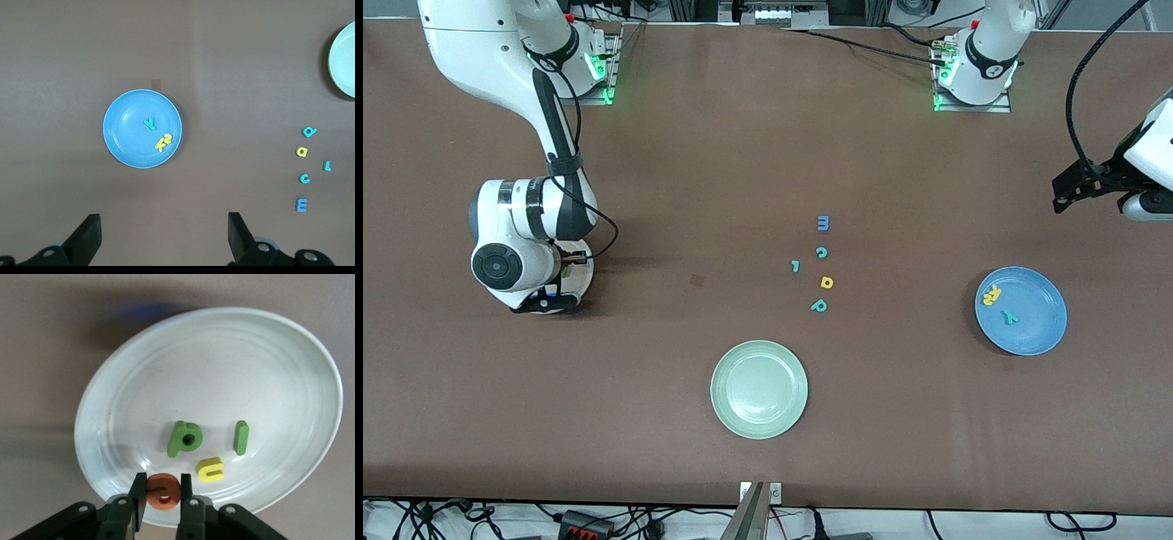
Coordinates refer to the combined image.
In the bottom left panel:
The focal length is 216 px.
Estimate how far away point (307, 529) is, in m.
0.286
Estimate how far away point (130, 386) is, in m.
0.151
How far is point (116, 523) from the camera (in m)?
0.095
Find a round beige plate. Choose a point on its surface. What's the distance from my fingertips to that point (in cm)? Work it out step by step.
Where the fingertips would meet: at (164, 485), depth: about 16.4 cm
Round beige plate: at (221, 356), depth: about 15.1 cm
Ahead = object depth - fingertip depth = 15.1 - 16.4 = -1.3 cm
Right of the fingertips: about 4.1 cm
Down from the fingertips: about -9.6 cm
Total distance = sqrt(ahead^2 + right^2 + down^2) = sqrt((-1.3)^2 + 4.1^2 + (-9.6)^2) = 10.5 cm
